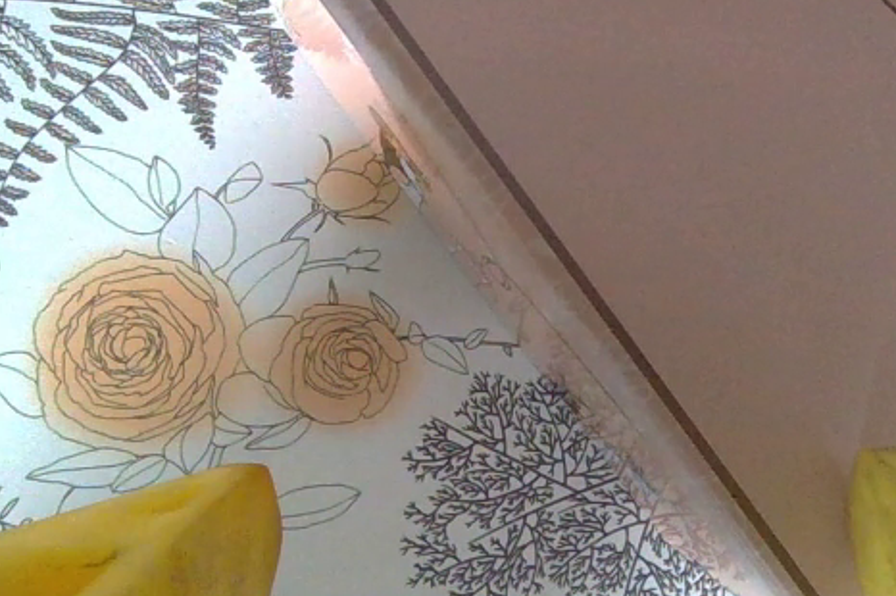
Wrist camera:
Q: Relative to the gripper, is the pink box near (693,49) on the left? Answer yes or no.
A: No.
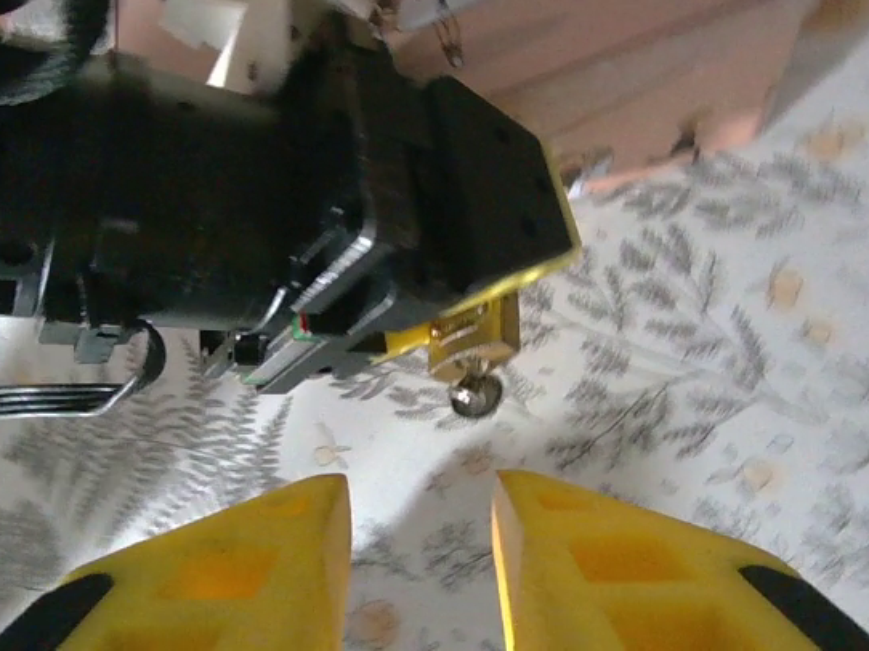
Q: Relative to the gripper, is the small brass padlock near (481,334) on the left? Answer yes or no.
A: No.
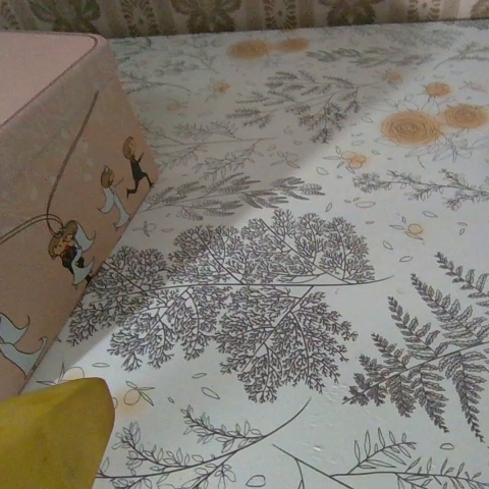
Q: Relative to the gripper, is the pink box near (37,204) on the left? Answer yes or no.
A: Yes.
